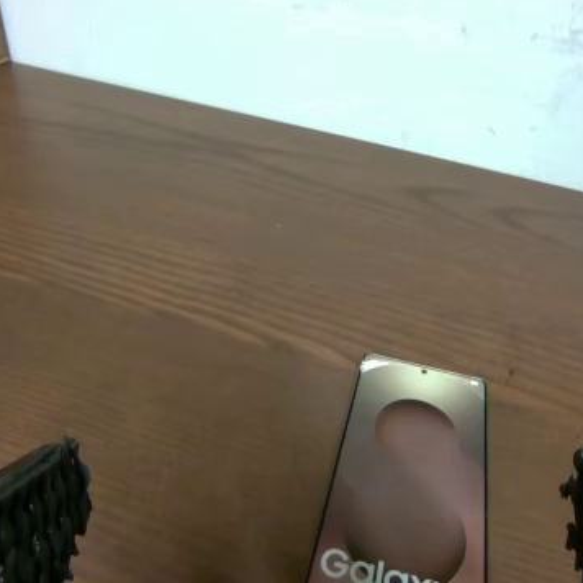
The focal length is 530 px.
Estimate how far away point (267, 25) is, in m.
0.559
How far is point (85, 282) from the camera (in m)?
0.356
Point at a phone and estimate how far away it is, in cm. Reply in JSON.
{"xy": [403, 533], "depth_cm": 24.7}
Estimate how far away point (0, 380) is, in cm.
28.5
